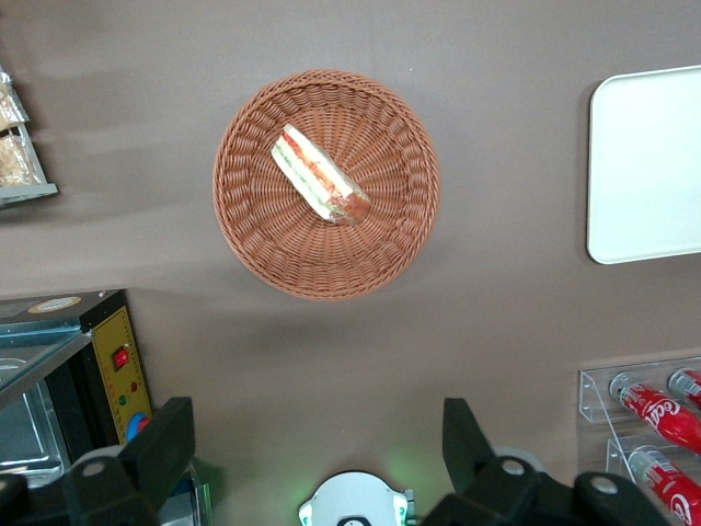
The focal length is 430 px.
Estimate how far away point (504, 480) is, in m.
0.099
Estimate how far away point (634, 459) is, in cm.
64.7
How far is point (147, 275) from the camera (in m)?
0.623
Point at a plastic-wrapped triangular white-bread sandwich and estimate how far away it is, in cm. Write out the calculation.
Pixel: (336, 197)
Edge pixels: (302, 194), (334, 162)
Apparent size = sqrt((334 - 302)^2 + (194 - 162)^2) = 45 px
Physical size ≈ 5.3 cm
Depth = focal length * physical size / apparent size = 430 * 5.3 / 45 = 50.6 cm
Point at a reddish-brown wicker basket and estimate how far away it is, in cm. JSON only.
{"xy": [312, 258], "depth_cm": 61.4}
